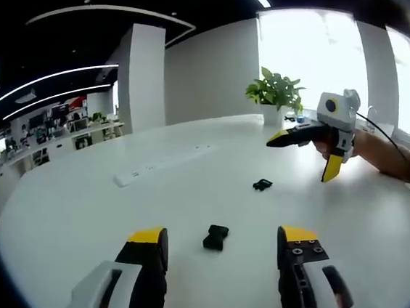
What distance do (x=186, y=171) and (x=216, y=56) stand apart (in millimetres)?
2798

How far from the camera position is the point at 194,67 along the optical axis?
275.2 cm

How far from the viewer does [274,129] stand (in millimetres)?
710

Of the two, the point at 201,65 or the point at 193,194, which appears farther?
the point at 201,65

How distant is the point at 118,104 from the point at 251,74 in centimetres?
229.0

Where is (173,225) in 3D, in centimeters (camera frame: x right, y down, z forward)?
(-3.6, 7.8, 15.4)

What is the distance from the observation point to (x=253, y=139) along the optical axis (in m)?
0.506

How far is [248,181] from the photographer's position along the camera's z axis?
0.241 m

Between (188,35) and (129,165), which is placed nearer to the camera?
(129,165)

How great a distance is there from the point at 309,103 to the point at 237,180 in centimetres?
220.8

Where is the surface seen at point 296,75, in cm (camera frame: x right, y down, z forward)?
(132.0, -116.5, 174.7)

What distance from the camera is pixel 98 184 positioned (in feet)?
0.788

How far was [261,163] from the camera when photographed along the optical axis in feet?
1.016

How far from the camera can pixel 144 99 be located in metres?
2.219

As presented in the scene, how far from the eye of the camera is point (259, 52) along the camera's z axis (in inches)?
76.82

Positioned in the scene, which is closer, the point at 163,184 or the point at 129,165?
the point at 163,184

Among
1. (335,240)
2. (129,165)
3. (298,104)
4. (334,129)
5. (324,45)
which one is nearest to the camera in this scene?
(335,240)

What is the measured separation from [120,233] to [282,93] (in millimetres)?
916

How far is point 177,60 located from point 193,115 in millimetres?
1372

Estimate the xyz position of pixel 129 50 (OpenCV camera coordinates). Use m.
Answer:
(-1.267, -1.664, 1.856)

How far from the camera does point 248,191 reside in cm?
21.0

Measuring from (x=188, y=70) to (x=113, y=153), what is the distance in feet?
9.745

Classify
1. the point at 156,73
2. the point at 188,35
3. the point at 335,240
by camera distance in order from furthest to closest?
the point at 188,35
the point at 156,73
the point at 335,240
